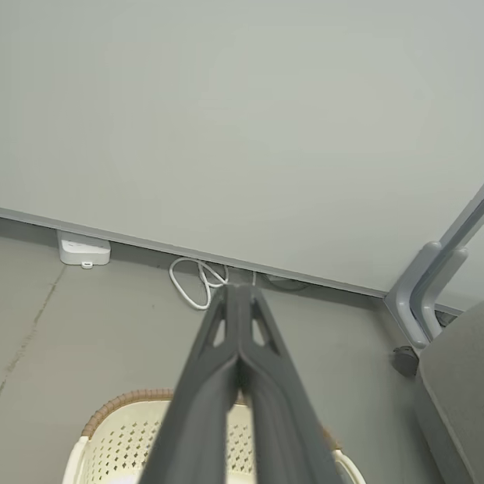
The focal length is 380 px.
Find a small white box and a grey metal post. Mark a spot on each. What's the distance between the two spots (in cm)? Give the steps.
Small white box: pixel (83, 250), depth ≈ 74.9 cm
Grey metal post: pixel (440, 258), depth ≈ 89.1 cm
Offset in the image plane ≈ 77.5 cm
Depth offset = 89.1 - 74.9 = 14.2 cm
Total distance = √(offset in the image plane² + depth offset²) = √(77.5² + 14.2²) = 78.8 cm
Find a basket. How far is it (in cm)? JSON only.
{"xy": [111, 450], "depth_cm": 44.2}
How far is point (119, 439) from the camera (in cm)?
43.8
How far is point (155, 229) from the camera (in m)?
0.75
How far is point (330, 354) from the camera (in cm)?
81.0
